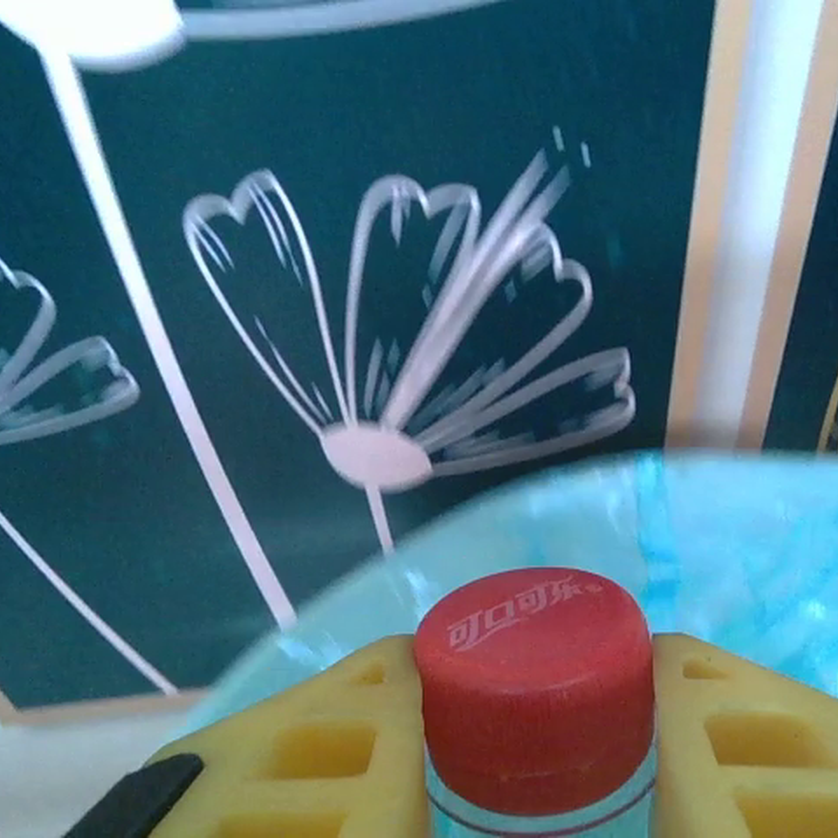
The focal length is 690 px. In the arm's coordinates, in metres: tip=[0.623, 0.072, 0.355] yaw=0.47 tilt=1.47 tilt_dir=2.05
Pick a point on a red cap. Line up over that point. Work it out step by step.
Red cap: pixel (535, 659)
Spot straight below the gripper: (536, 680)
Gap right in the image ≈ 0.000 m
Gap up in the image ≈ -0.011 m (as if seen from straight overhead; perspective puts the point's pixel above the landing spot)
Image right, in the arm's axes = (cos(yaw), sin(yaw)) = (cos(0.47), sin(0.47)) = (0.892, 0.453)
Image up, in the arm's axes = (-sin(yaw), cos(yaw)) = (-0.453, 0.892)
Move = gap right × image right + gap up × image up = 0.000 × (0.892, 0.453) + (-0.011) × (-0.453, 0.892) = (0.005, -0.010) m
Goal = tip + move = (0.623, 0.072) + (0.005, -0.010) = (0.628, 0.062) m
Length of the move = √(0.005² + (-0.010)²) = 0.011 m
Lined up before the move (within 0.02 m)? 0.011 < 0.02, so yes
